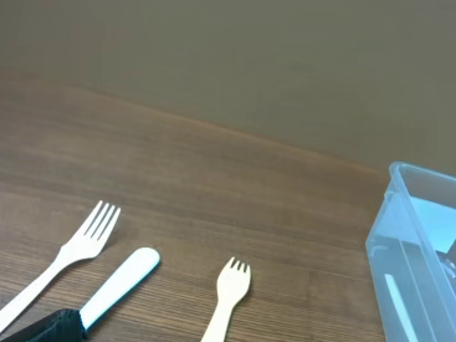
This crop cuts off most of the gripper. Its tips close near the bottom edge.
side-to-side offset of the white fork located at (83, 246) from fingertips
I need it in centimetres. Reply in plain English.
It's 15.9 centimeters left.

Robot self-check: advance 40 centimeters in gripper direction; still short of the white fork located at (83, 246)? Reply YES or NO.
NO

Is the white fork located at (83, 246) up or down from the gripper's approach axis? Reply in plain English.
You'd move down.

